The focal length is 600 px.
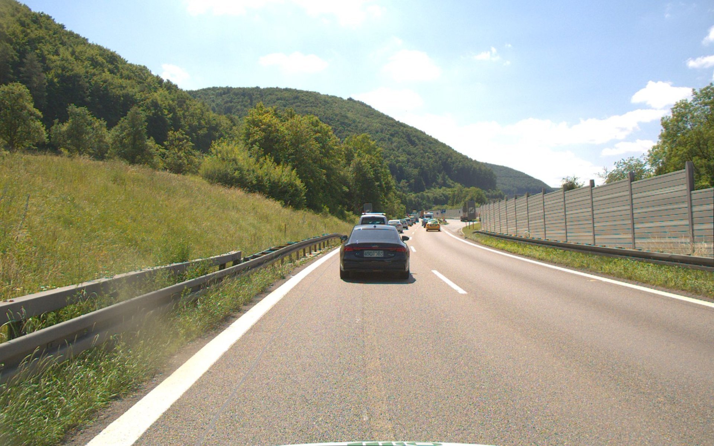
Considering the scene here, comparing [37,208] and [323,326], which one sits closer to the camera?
[323,326]

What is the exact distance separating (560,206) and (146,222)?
19811mm

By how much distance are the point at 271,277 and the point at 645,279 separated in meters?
9.46

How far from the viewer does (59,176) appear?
20755 millimetres

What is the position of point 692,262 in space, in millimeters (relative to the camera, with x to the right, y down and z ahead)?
(7618, 942, 13856)

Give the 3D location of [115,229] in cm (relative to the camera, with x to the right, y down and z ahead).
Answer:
(-727, 29, 1765)

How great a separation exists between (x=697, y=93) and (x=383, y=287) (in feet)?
241

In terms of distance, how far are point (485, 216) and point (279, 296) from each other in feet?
171

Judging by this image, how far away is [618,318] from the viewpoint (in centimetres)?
977

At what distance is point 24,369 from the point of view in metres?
4.26

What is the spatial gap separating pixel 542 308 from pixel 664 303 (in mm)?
2606

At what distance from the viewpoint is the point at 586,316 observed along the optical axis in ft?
32.6

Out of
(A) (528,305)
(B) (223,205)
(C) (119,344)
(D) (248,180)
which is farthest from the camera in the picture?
(D) (248,180)

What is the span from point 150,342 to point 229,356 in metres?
0.99

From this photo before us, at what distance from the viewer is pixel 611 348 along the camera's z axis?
24.2 ft

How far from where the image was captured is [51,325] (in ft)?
17.2

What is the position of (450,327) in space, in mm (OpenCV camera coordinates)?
(1285, 1515, 8800)

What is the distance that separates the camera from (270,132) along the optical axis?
7644 centimetres

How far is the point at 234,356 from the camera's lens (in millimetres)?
6868

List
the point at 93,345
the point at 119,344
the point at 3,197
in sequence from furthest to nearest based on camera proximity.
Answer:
the point at 3,197 > the point at 119,344 > the point at 93,345

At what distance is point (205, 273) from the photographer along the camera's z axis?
10088mm

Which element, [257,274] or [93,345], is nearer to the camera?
[93,345]

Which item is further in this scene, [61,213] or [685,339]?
[61,213]
